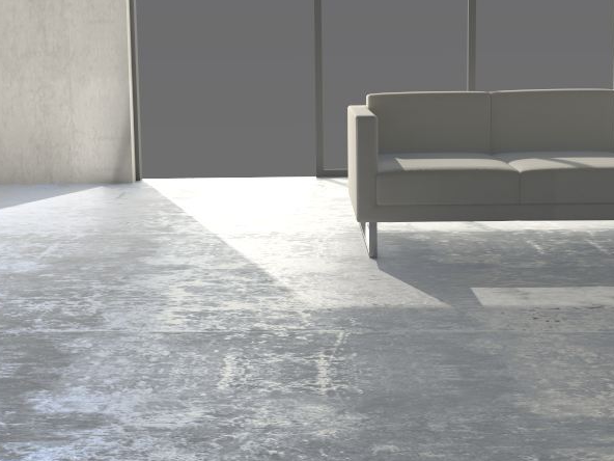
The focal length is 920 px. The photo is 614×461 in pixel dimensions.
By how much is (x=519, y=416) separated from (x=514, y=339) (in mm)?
603

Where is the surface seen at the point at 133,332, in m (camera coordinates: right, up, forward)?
(-0.54, -0.32, 2.86)

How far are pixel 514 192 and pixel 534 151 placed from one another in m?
0.65

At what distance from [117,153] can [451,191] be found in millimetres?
3043

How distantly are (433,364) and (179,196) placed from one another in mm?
3251

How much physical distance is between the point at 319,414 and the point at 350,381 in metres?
0.24

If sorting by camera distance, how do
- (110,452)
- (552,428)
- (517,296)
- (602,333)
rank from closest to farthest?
(110,452), (552,428), (602,333), (517,296)

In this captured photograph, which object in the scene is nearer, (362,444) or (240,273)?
(362,444)

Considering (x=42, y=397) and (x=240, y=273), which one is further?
(x=240, y=273)

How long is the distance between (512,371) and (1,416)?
52.1 inches

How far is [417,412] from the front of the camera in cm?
224

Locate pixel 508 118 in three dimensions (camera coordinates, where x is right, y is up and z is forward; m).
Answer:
(0.94, 0.52, 4.34)

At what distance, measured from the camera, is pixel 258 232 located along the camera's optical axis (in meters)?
4.45

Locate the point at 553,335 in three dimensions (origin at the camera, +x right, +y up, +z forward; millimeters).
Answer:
(729, -309, 2832)

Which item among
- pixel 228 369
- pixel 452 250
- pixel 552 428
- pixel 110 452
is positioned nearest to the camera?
pixel 110 452

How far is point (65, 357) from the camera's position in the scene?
2.63 meters

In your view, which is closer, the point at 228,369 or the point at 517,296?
the point at 228,369

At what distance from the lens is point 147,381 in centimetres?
244

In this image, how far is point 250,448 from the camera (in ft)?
6.69

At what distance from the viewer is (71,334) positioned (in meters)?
2.84

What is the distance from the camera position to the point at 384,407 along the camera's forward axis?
2274 millimetres

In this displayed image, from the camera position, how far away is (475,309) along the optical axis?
3.11 meters

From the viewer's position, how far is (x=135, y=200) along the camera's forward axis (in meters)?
5.44
